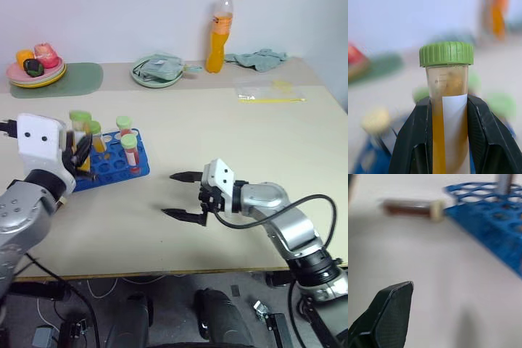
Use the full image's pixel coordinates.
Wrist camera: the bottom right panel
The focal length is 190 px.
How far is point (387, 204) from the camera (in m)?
0.32
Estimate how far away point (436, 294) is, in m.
0.20
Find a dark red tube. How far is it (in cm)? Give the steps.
Pixel: (409, 206)
Edge pixels: (383, 209), (443, 210)
Apparent size = √((443 − 383)² + (210 − 209)²) = 60 px
Actual size ≈ 10.3 cm
Distance = focal length × actual size ÷ apparent size = 190 × 10.3 ÷ 60 = 32.6 cm
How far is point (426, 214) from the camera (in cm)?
31.9
